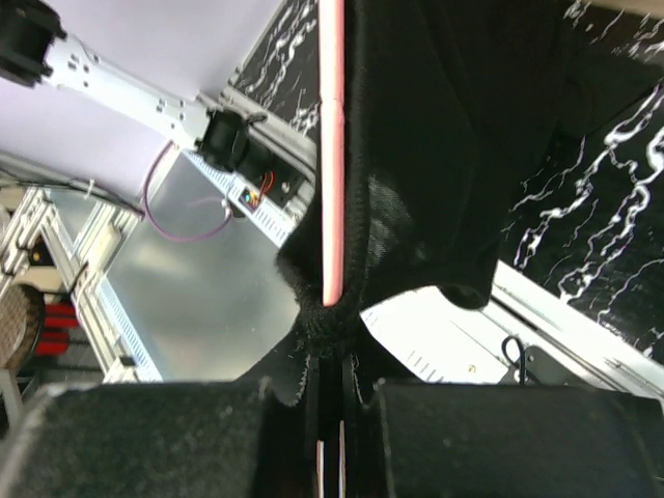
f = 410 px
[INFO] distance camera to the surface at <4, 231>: 1252 millimeters
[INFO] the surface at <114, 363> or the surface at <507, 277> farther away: the surface at <114, 363>
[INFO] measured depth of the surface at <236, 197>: 745 millimeters
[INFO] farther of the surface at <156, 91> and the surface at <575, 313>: the surface at <156, 91>
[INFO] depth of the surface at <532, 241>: 461 millimeters
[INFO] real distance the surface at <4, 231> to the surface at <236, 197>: 990 millimeters
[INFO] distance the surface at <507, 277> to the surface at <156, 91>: 505 millimeters
